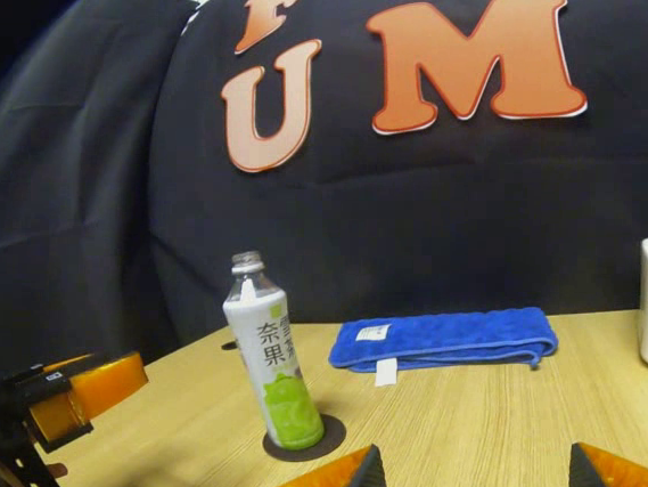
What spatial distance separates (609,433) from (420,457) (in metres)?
0.19

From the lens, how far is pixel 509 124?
57.8 cm

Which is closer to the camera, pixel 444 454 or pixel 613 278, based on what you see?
pixel 444 454

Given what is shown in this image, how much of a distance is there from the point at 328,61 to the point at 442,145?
1.192 ft

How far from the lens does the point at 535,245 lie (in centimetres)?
59.1

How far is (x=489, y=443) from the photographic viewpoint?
0.28 metres

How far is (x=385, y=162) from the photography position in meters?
0.72

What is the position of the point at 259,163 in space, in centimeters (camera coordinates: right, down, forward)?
(-17.2, -22.0, 88.6)

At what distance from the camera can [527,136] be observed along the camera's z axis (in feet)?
1.85

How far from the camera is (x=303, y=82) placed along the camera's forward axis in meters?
0.79

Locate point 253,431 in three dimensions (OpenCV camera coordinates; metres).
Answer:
(-0.111, 0.254, 0.406)

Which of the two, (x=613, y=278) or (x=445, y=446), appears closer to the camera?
(x=445, y=446)

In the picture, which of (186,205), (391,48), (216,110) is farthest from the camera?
(186,205)

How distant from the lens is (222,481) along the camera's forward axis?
300 mm

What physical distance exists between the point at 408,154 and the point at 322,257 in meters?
0.32

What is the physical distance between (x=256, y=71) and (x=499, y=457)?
1.01m

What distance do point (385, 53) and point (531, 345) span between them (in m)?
0.70

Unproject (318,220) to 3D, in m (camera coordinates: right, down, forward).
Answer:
(-0.015, -0.057, 0.822)

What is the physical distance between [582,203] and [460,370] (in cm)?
40.4

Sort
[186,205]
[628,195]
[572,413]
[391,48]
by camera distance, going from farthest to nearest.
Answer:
[186,205] > [391,48] > [628,195] > [572,413]

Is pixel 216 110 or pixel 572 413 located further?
pixel 216 110

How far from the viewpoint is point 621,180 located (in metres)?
0.48

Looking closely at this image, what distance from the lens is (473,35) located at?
0.58 m
